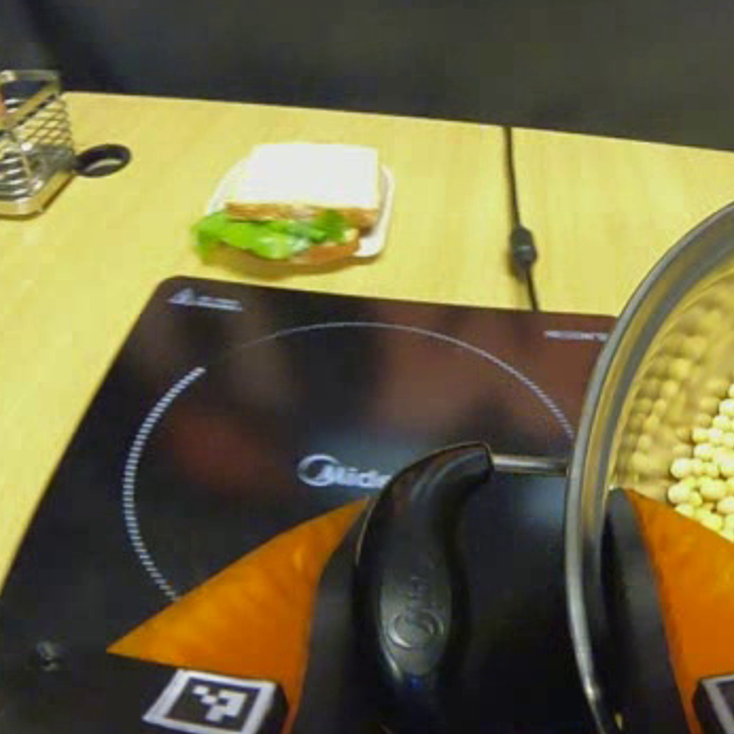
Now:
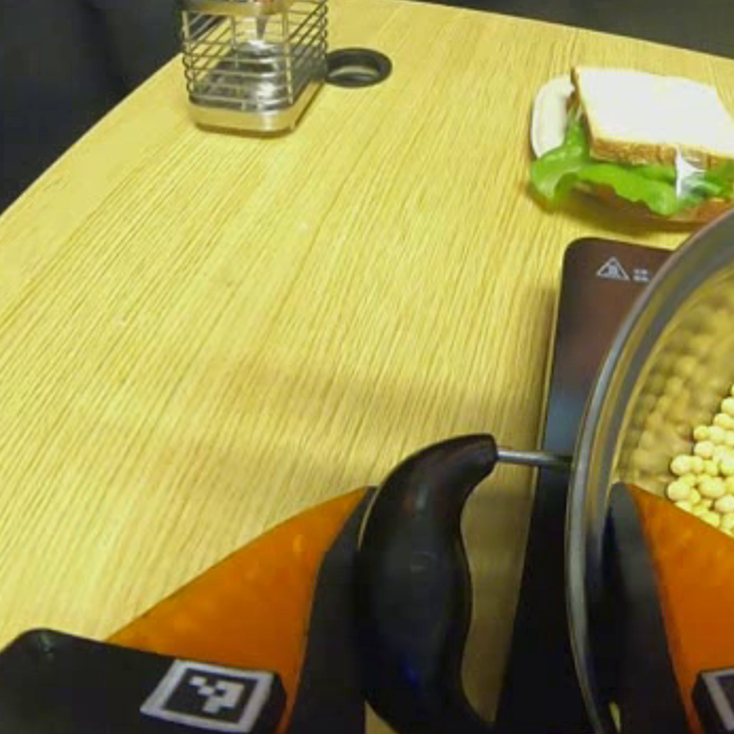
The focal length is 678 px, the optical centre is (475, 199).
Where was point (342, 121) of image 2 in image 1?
[83, 203]
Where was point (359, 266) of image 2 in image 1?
[56, 310]
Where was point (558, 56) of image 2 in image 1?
[274, 135]
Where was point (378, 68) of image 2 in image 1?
[121, 159]
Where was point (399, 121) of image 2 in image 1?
[124, 200]
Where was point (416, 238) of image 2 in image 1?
[102, 289]
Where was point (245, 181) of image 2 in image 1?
[0, 252]
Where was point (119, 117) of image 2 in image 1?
out of view
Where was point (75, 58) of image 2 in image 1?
out of view
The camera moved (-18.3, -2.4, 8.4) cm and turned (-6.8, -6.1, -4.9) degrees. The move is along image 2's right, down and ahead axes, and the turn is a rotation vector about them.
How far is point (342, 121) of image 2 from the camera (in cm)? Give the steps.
Same point in image 1: (83, 203)
Lens distortion: too large to triangulate
Estimated depth ~ 44.8 cm
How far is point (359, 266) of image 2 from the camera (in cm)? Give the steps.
Same point in image 1: (56, 310)
Lens distortion: too large to triangulate
Estimated depth ~ 34.0 cm
